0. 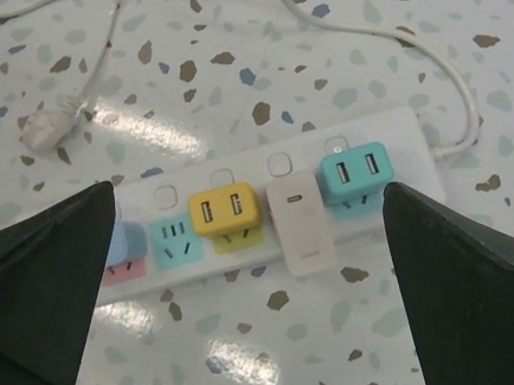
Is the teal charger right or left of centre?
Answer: right
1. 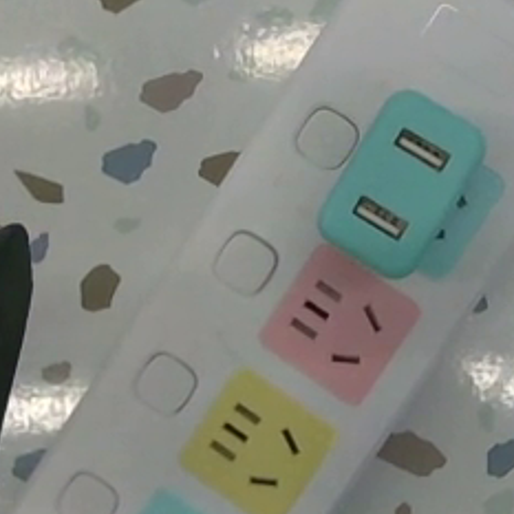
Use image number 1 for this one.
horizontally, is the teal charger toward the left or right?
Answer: right
